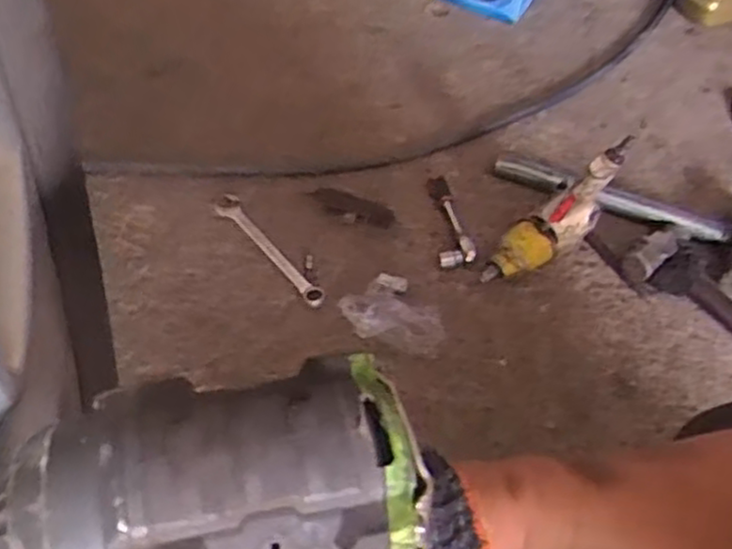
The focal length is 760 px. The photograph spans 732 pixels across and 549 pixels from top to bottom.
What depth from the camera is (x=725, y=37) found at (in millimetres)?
1368

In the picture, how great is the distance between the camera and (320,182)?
1063 mm

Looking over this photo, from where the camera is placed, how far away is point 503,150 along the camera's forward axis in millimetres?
1149

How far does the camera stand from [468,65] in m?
1.263

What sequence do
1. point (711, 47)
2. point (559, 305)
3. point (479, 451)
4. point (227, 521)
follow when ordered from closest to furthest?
point (227, 521) → point (479, 451) → point (559, 305) → point (711, 47)

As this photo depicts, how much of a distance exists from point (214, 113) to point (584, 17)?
0.659 m

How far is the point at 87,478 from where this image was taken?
187mm

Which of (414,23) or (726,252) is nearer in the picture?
(726,252)

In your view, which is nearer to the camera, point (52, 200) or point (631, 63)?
point (52, 200)

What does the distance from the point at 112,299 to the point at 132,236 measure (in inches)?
4.05

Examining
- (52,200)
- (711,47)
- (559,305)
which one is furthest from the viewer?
(711,47)

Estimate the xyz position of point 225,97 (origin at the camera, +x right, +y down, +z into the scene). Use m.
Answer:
(-0.218, -0.274, 1.162)

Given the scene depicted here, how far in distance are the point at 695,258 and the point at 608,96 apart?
33.3cm

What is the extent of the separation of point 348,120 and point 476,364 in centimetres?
45.1

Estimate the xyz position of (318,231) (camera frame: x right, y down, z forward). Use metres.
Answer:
(-0.065, -0.058, 1.019)

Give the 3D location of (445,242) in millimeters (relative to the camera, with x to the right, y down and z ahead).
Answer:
(107, -44, 1029)

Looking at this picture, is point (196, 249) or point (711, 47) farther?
point (711, 47)

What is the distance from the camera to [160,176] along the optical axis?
3.487 feet

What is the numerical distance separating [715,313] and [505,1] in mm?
650

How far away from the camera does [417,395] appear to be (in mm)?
892

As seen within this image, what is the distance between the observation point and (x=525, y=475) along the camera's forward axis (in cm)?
31.2

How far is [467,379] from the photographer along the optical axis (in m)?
0.902

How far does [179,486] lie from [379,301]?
2.460ft
